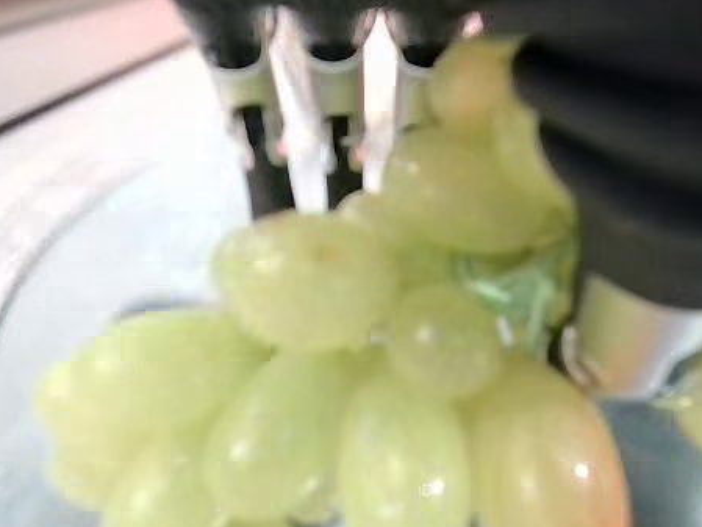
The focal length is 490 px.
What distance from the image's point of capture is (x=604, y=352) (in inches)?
2.93

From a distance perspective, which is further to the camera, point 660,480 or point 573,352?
point 660,480

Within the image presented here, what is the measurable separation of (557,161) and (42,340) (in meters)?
0.27

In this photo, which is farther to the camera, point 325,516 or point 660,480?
point 660,480

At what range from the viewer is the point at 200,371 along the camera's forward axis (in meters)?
0.09

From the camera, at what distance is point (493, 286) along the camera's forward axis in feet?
0.29

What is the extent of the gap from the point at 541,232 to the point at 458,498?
1.82 inches

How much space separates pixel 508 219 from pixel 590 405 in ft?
0.11

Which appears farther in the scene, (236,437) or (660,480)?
(660,480)

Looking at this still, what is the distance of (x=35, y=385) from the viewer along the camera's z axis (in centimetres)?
23.7

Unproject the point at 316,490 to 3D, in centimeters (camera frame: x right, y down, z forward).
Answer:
(-0.6, 4.0, 8.6)

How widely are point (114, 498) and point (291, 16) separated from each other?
0.300 ft

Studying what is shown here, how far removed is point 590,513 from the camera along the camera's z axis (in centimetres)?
7.0

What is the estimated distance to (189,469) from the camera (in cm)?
8.8

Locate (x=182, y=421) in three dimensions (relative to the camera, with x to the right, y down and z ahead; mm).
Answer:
(-30, 28, 89)

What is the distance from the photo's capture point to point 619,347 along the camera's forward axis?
0.07 m

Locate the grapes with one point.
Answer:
(371, 393)

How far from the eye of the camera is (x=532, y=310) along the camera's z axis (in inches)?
3.41
